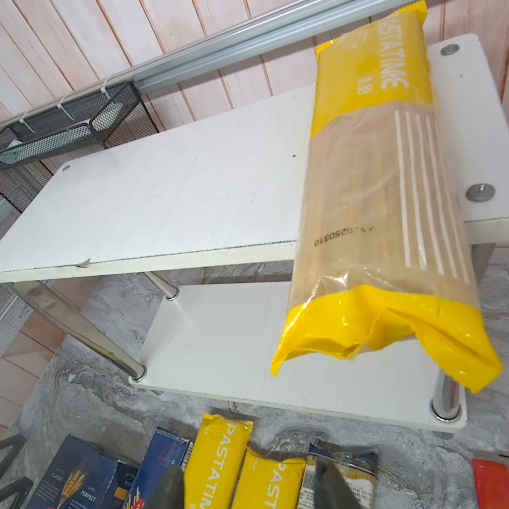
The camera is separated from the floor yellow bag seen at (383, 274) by one hundred twenty-eight millimetres.
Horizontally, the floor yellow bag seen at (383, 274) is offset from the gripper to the right.
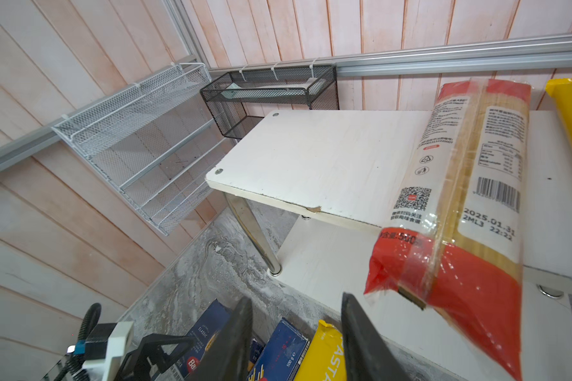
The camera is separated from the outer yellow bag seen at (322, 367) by three hundred eighty-eight millimetres.
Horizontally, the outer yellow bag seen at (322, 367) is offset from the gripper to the right.
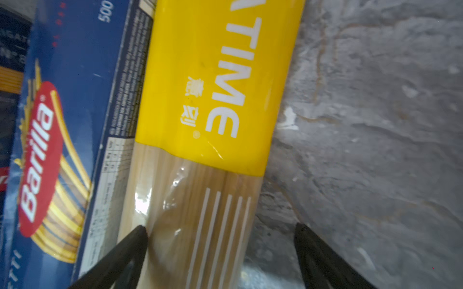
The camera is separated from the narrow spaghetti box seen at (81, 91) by eighty-six millimetres.
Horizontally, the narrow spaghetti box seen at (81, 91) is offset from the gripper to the left.
